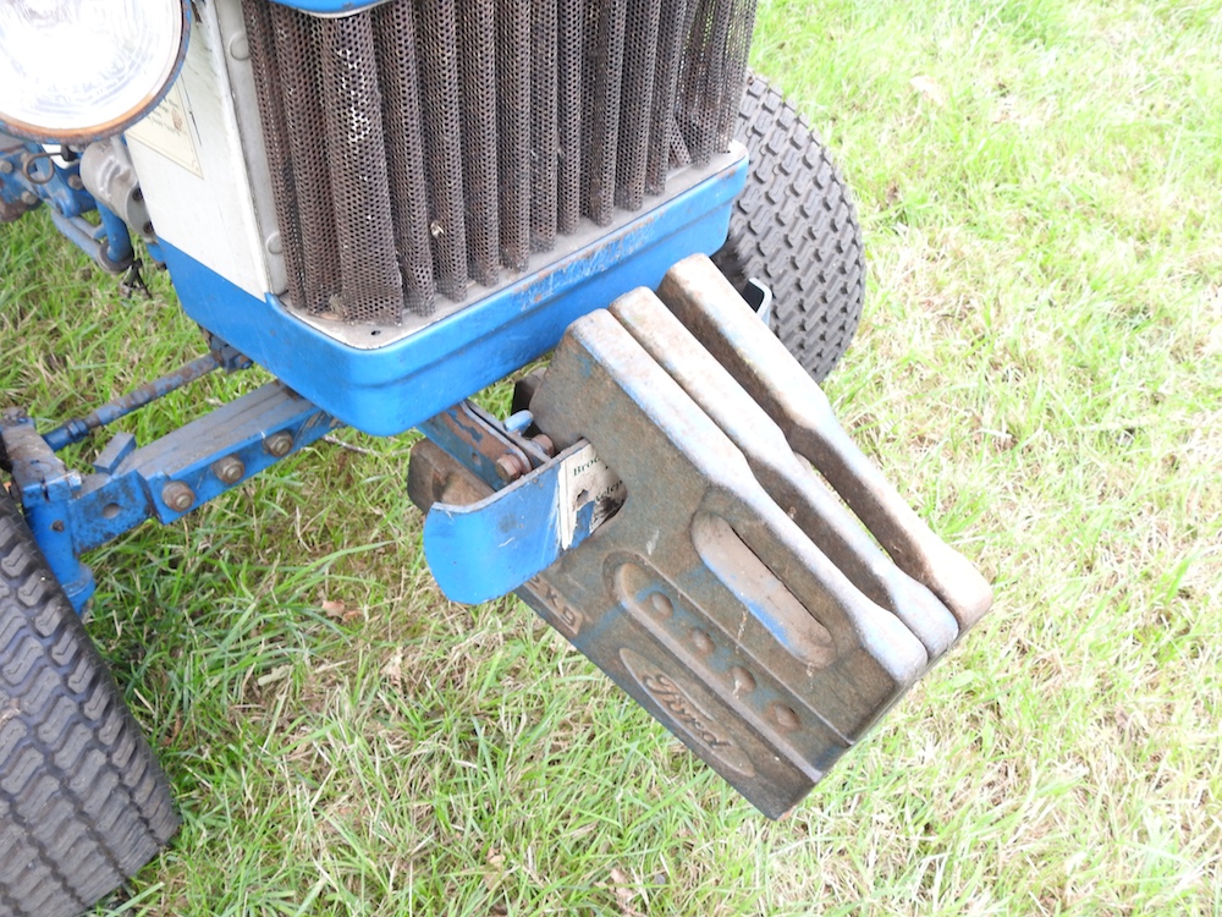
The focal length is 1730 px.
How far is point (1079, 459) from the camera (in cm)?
192.5
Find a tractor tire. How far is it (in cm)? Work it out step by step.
Pixel: (796, 232)
Endpoints: (757, 76), (825, 377)
Size in the image = √((825 − 757)² + (377 − 76)²) = 309 px
Real size ≈ 30.4 cm
Distance from the camera = focal length × real size ÷ size in the image = 1730 × 30.4 ÷ 309 = 170.2 cm
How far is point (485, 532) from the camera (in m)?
1.244
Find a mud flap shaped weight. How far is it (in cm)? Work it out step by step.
Pixel: (730, 541)
Endpoints: (583, 320), (857, 736)
Size in the image = √((857 − 583)² + (736 − 320)²) = 498 px
Real size ≈ 36.6 cm
Distance from the camera = focal length × real size ÷ size in the image = 1730 × 36.6 ÷ 498 = 127.1 cm
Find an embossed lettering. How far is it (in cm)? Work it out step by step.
Pixel: (686, 713)
Endpoints: (621, 649), (752, 775)
Size in the image = √((752 − 621)² + (775 − 649)²) = 182 px
Real size ≈ 14.2 cm
Distance from the camera = focal length × real size ÷ size in the image = 1730 × 14.2 ÷ 182 = 135.0 cm
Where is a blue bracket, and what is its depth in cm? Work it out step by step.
Pixel: (515, 528)
Endpoints: (434, 572), (617, 479)
Size in the image = √((617 − 434)² + (572 − 479)²) = 205 px
Real size ≈ 15.1 cm
Distance from the camera = focal length × real size ÷ size in the image = 1730 × 15.1 ÷ 205 = 127.4 cm
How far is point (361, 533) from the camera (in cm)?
177.1
